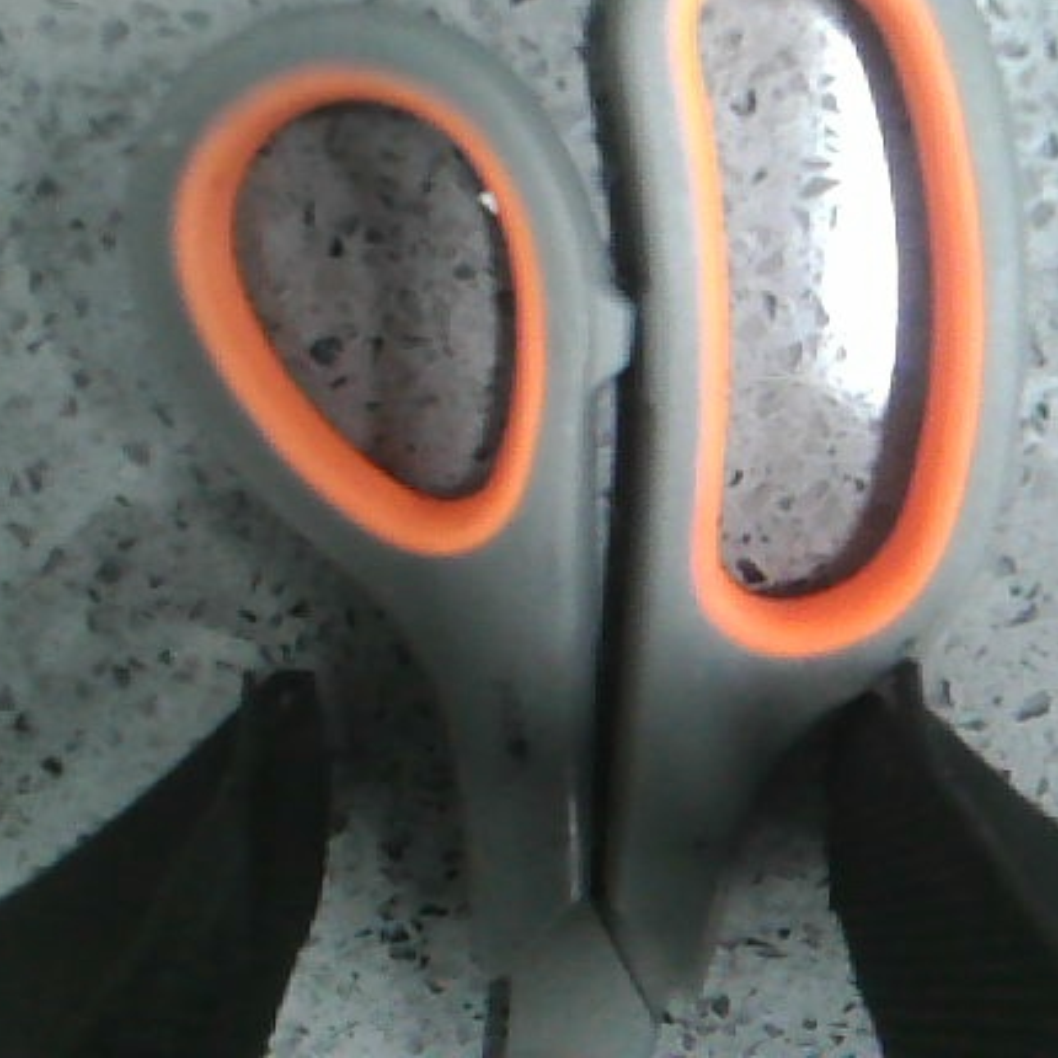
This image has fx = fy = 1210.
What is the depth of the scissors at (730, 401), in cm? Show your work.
Real span: about 6.6 cm
Endpoints: (364, 583), (1017, 260)
Apparent span = sqrt((1017 - 364)^2 + (583 - 260)^2) = 729 px
Depth = focal length * real span / apparent span = 1210 * 6.6 / 729 = 11.0 cm
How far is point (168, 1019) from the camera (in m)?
0.072
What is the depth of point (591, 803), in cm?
11.8
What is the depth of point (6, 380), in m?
0.116
